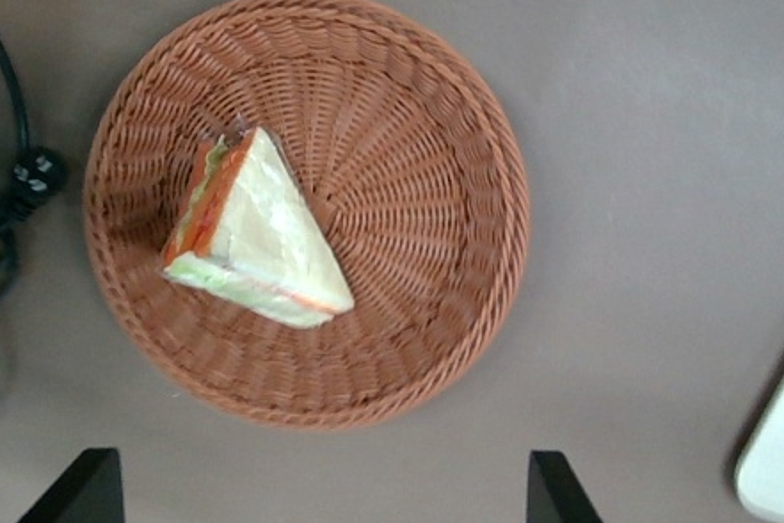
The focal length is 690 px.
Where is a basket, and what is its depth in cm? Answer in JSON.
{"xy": [413, 143], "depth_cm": 47.5}
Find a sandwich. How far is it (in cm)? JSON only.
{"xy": [256, 235], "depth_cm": 40.9}
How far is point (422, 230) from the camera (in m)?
0.490
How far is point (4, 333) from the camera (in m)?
0.534
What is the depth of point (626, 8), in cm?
46.6
